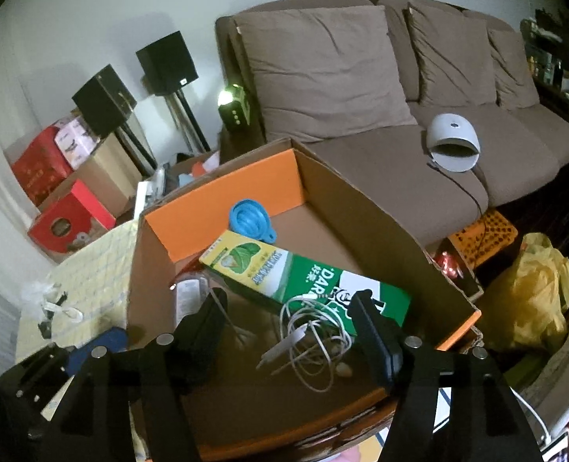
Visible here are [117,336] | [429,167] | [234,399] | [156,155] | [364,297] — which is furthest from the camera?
[156,155]

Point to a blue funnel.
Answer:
[250, 219]

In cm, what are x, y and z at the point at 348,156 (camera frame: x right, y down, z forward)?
(18.1, -21.1, 65.3)

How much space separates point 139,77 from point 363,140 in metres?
0.959

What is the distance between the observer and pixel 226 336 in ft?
0.812

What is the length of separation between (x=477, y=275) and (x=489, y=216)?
0.875ft

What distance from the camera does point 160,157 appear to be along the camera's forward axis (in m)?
1.053

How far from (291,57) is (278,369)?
0.790 meters

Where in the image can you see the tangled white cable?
(315, 338)

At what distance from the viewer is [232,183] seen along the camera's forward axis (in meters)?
0.322

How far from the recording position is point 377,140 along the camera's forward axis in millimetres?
677

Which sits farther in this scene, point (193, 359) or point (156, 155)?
point (156, 155)

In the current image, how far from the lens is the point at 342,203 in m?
0.269

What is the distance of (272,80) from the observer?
644mm

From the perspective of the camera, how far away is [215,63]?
82.7cm

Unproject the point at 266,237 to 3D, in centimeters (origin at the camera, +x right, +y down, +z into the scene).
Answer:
(-2.4, 0.9, 32.7)

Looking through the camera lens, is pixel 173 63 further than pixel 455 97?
No

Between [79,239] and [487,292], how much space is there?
4.575 ft

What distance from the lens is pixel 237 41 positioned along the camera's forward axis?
2.131 feet
